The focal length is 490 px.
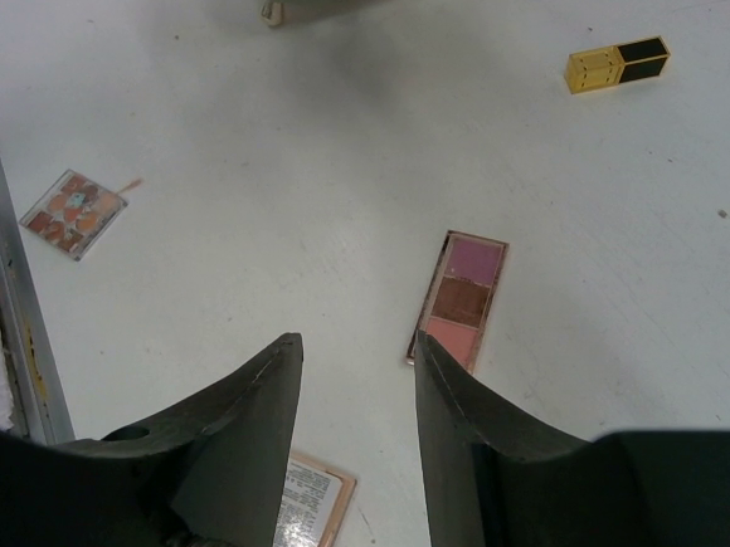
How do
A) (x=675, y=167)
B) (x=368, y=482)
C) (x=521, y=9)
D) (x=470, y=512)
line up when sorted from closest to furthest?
(x=470, y=512), (x=368, y=482), (x=675, y=167), (x=521, y=9)

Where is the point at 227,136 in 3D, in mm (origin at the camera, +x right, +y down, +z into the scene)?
(-125, -124, 454)

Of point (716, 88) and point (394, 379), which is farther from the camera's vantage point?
point (716, 88)

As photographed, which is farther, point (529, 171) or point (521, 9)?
point (521, 9)

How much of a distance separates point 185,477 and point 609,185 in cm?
38.5

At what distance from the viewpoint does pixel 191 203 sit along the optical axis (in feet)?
1.400

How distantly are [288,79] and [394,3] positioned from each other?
135mm

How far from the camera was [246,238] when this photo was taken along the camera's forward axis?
0.401 metres

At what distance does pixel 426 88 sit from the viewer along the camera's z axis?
1.447 feet

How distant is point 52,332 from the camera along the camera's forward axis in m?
0.392

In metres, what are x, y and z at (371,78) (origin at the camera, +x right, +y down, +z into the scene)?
(0.007, -0.178, 0.457)

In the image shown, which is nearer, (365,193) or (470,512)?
(470,512)

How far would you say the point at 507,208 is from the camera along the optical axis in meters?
0.376

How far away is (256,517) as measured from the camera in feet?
0.312

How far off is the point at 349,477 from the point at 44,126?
0.455 m

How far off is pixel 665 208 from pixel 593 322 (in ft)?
0.355

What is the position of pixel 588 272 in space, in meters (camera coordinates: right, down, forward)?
(0.158, -0.001, 0.343)

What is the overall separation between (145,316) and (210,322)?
2.19 inches

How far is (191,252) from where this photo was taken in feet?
1.326

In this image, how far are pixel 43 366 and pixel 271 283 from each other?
0.188 m

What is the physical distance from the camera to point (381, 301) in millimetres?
358

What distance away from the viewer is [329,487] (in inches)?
11.75

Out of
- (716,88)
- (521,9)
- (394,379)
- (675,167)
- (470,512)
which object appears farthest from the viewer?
(521,9)
